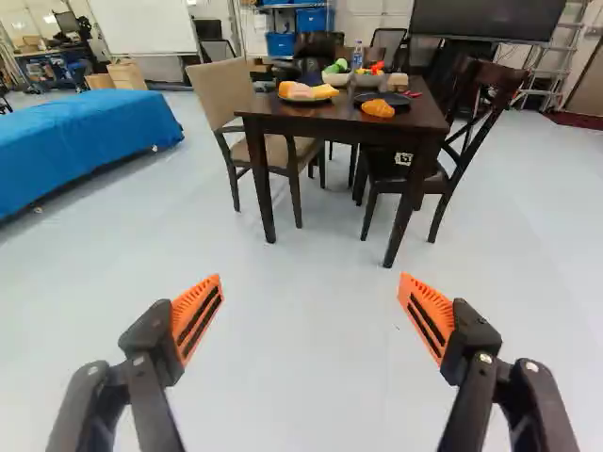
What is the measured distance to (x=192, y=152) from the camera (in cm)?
221.5

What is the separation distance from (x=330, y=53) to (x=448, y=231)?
2.88 meters

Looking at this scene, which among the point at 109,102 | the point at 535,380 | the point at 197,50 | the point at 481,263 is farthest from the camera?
the point at 197,50

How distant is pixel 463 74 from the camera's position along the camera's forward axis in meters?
1.08

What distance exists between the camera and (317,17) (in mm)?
2987

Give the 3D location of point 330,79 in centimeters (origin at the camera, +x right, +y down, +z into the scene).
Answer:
(10.1, -77.6, 111.6)

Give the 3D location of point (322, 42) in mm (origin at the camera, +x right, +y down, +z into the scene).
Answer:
(161, -2450, 2835)

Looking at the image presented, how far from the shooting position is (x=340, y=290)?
1.03 m

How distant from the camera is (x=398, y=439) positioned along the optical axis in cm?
65.5

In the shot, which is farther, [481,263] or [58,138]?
[58,138]

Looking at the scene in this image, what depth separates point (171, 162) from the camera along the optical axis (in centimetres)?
204.0

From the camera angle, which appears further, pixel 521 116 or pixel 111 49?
pixel 111 49

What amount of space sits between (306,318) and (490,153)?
7.997 ft

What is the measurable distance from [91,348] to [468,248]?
179.4cm

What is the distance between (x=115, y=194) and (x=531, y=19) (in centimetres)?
475.2

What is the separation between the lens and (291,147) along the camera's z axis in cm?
100.9

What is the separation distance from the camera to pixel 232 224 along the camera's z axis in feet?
4.54

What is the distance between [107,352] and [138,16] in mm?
5343

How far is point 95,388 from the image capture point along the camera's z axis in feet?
0.31

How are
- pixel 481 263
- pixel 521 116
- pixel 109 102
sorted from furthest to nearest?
1. pixel 521 116
2. pixel 109 102
3. pixel 481 263

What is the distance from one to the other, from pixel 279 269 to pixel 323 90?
2.674 feet

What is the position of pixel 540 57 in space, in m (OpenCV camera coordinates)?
(3.340, -2.560, 3.068)

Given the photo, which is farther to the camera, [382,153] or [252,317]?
[382,153]
